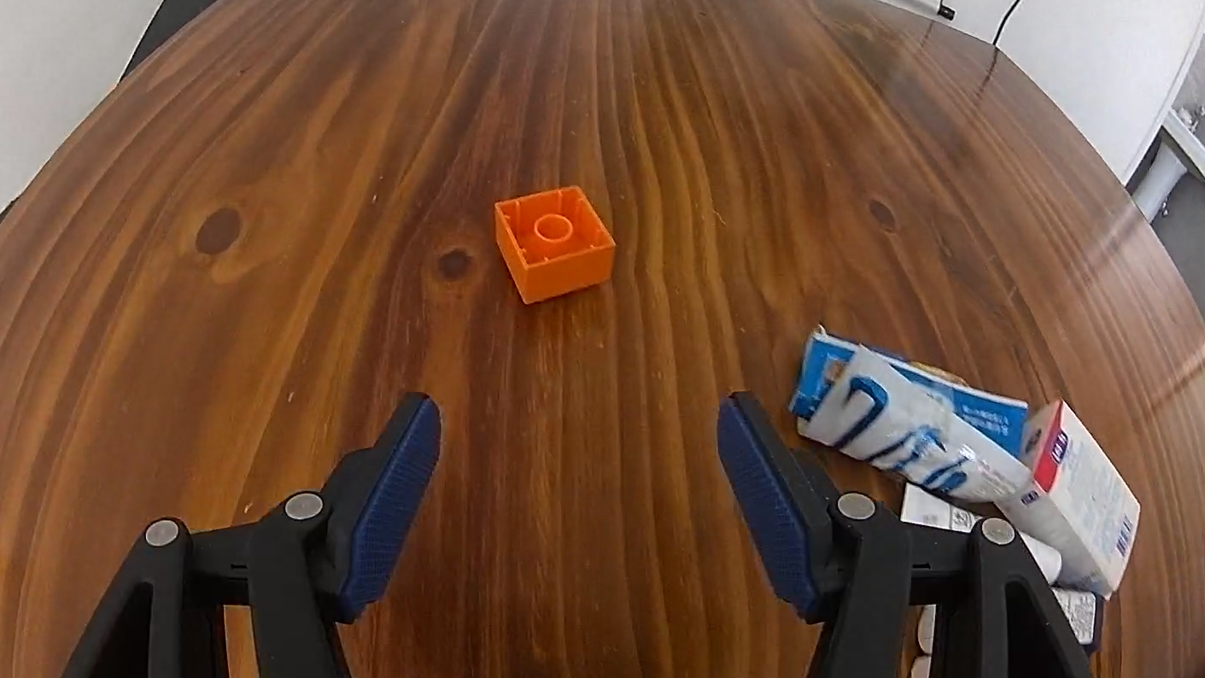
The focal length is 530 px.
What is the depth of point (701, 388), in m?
0.165
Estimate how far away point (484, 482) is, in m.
0.140
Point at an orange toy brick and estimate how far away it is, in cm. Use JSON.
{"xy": [557, 248], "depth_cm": 17.5}
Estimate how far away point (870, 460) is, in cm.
14.2
